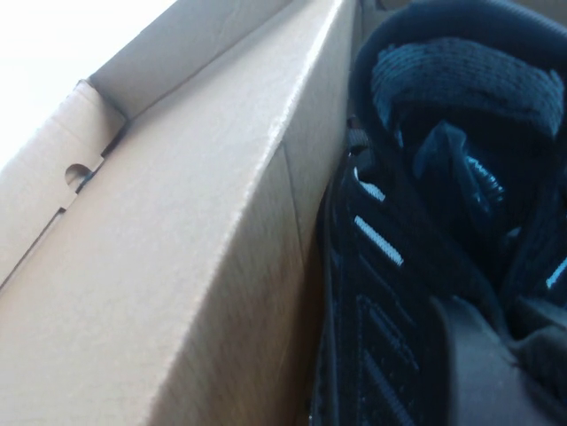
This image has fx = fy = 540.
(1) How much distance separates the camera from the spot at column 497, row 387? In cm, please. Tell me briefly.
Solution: The depth of the spot at column 497, row 387 is 7.7 centimetres.
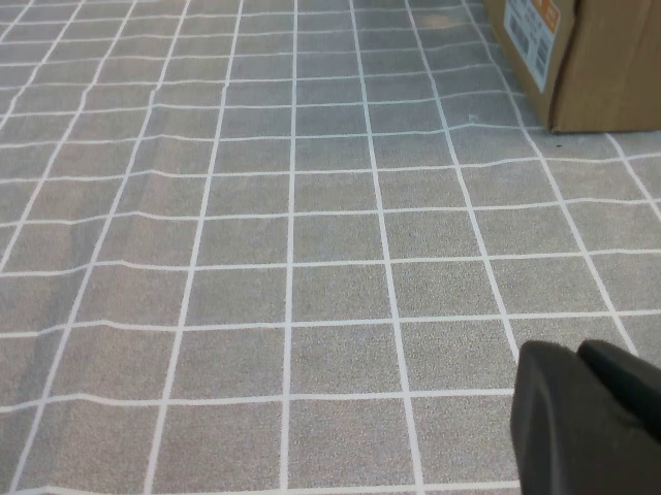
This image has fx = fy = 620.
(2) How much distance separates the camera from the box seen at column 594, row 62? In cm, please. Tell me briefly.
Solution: The depth of the box seen at column 594, row 62 is 35.2 centimetres.
